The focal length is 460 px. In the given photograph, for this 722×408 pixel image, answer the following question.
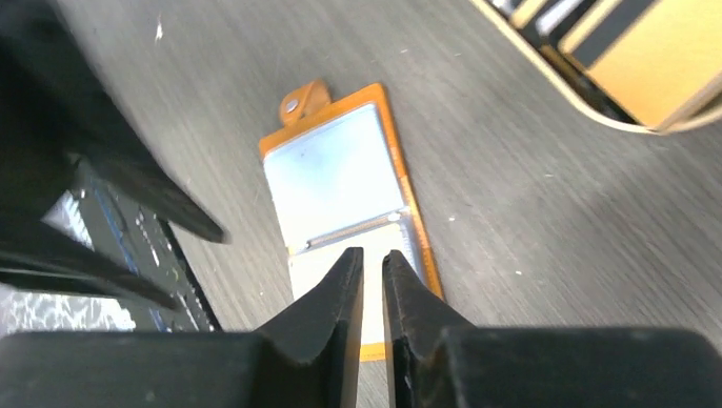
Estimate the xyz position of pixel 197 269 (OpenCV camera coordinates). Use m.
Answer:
(-0.134, 0.054, 0.378)

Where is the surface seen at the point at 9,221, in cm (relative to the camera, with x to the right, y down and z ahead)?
(-12.1, 0.6, 16.1)

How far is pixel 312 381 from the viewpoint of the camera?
0.060m

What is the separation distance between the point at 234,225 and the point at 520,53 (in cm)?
23.5

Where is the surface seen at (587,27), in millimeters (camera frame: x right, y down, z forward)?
(89, -69, 174)

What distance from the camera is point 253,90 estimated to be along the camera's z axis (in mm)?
328

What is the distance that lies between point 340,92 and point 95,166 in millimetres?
142

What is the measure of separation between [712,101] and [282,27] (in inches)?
9.85

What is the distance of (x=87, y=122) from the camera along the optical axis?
0.176 metres

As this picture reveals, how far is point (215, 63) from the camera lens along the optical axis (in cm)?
35.0

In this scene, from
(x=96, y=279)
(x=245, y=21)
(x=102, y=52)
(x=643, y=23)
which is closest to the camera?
(x=643, y=23)

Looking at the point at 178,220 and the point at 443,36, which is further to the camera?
the point at 443,36

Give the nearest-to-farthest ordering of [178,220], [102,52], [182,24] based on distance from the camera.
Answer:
[178,220] → [182,24] → [102,52]

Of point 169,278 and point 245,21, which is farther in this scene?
point 169,278

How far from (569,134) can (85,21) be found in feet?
1.529

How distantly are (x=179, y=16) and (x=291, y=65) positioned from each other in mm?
132

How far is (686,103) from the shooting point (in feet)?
0.475

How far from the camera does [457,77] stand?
0.788ft

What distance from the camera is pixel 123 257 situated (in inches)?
17.17

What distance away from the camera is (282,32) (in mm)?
308

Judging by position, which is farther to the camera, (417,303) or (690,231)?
(690,231)

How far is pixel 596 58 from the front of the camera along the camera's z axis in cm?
17.0
